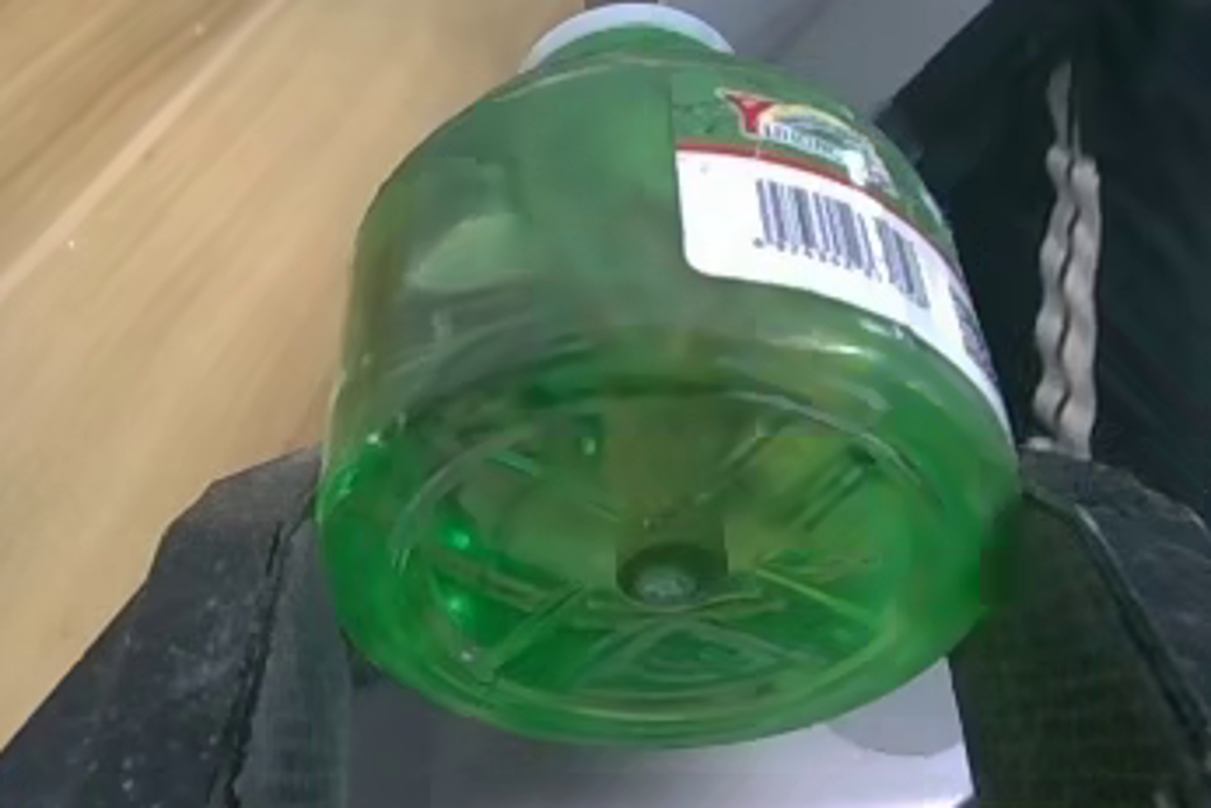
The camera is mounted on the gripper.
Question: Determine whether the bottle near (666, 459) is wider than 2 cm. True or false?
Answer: True

